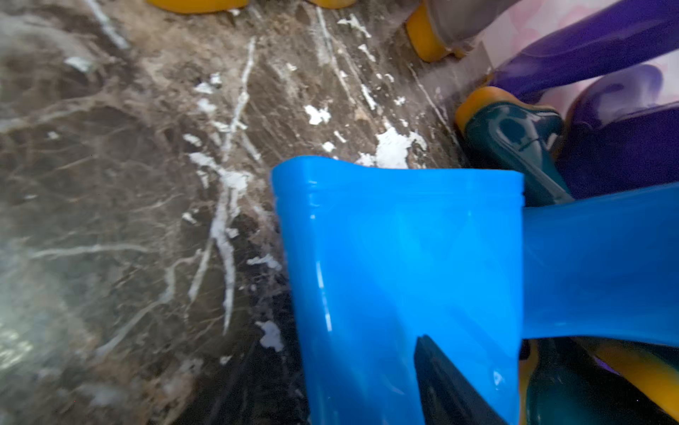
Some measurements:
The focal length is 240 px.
> How far would my fingertips travel in a straight line to get to the purple rain boot at pixel (588, 58)? A rough figure will do. Answer in a sentence.
The Euclidean distance from the gripper fingertips to the purple rain boot at pixel (588, 58) is 395 mm.
